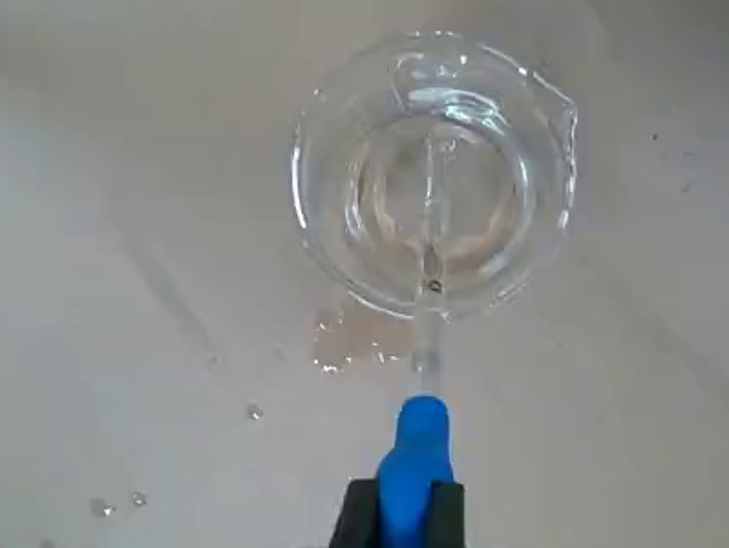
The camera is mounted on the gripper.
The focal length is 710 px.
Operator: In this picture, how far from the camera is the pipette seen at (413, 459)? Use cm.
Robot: 15.3 centimetres.
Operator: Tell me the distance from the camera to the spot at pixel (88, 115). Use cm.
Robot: 36.1 centimetres.
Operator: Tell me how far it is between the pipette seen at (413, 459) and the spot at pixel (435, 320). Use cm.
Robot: 19.2 centimetres.
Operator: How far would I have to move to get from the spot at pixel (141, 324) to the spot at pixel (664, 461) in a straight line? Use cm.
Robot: 26.6 centimetres.
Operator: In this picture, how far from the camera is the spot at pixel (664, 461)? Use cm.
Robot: 33.3 centimetres.
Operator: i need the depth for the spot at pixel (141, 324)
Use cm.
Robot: 36.2 centimetres.
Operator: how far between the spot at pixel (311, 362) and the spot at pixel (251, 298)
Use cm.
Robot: 4.3 centimetres.
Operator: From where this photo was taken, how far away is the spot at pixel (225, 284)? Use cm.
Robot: 35.6 centimetres.
